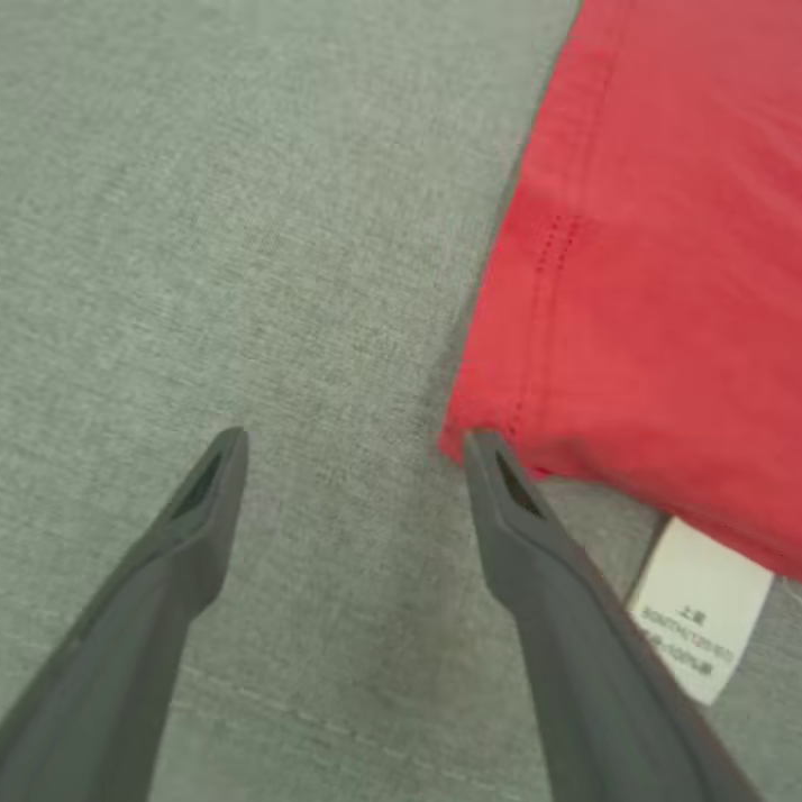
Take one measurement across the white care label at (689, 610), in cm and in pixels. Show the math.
Real span ≈ 2.6 cm
Edges: (636, 582), (747, 642)
Apparent span = √((747 - 636)² + (642 - 582)²) = 126 px
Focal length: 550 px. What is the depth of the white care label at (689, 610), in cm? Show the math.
Depth = focal length · real span / apparent span = 550 · 2.6 / 126 = 11.3 cm
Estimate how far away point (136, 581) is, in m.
0.070
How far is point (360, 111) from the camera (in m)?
0.149
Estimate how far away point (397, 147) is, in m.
0.144
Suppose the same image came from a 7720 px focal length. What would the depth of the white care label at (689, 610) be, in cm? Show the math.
Depth = focal length · real span / apparent span = 7720 · 2.6 / 126 = 159.3 cm
